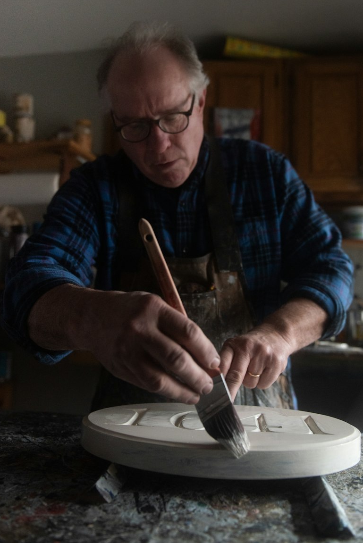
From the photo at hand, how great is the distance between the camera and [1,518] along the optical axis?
60 cm

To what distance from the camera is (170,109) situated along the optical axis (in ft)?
3.98

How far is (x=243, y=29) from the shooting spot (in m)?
2.93

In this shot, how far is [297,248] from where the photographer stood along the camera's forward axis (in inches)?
52.6

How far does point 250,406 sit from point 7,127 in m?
2.53

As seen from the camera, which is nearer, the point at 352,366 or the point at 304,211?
the point at 304,211

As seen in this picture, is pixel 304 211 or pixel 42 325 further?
pixel 304 211

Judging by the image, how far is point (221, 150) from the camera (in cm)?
141

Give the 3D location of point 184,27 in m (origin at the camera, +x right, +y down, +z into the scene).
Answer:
(0.02, -1.48, 2.93)

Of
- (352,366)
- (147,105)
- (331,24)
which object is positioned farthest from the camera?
(331,24)

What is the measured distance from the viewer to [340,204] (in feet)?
10.1

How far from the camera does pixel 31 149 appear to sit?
2722mm

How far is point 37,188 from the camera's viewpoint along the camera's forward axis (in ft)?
8.06

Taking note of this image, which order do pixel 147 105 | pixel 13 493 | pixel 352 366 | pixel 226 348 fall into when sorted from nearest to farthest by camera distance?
pixel 13 493 → pixel 226 348 → pixel 147 105 → pixel 352 366

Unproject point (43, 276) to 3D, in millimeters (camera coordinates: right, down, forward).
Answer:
(-271, 9, 984)

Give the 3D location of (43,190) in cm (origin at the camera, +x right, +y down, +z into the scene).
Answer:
(-68, -40, 245)

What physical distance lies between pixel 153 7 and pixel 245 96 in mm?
729

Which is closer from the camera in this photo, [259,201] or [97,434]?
[97,434]

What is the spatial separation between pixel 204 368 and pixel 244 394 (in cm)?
45

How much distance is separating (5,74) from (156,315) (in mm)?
3115

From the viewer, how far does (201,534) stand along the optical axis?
56 cm

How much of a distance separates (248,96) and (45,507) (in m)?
2.75

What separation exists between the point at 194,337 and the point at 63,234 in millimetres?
626
